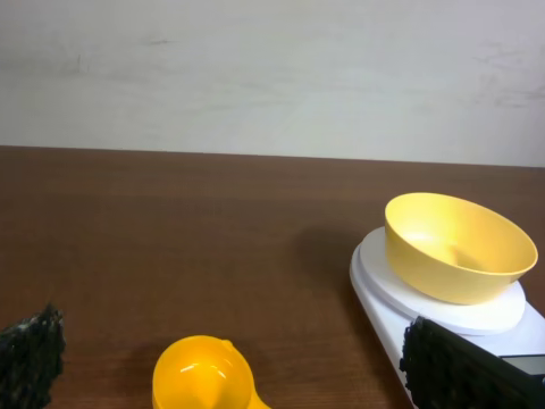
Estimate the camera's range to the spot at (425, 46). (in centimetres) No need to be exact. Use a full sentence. The range from the camera to the spot at (425, 46) is 59 cm.
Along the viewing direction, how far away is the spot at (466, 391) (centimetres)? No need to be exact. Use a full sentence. The spot at (466, 391) lies at roughly 8 cm from the camera.
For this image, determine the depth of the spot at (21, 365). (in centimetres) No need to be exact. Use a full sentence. The spot at (21, 365) lies at roughly 7 cm from the camera.
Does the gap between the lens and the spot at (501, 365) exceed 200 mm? no
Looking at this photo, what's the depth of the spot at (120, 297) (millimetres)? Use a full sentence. From where the picture was taken, the spot at (120, 297) is about 317 mm away.
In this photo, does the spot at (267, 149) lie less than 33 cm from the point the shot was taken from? no
